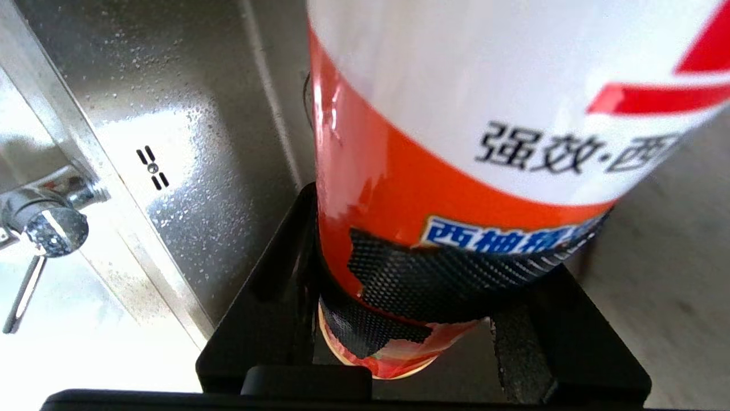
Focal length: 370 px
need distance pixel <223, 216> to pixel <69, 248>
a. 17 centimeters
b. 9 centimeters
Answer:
a. 17 centimeters
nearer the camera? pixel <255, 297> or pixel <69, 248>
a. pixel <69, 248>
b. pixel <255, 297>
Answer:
b. pixel <255, 297>
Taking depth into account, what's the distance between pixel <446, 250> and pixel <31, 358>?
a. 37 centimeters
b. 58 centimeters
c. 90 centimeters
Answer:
b. 58 centimeters
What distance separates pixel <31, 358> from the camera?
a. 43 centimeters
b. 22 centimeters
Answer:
a. 43 centimeters
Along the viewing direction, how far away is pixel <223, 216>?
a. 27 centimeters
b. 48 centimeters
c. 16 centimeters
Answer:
b. 48 centimeters
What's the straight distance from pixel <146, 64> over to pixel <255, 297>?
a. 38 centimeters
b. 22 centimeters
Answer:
a. 38 centimeters
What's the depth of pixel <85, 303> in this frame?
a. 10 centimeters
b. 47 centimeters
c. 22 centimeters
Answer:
b. 47 centimeters
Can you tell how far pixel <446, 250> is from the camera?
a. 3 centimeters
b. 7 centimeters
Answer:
b. 7 centimeters
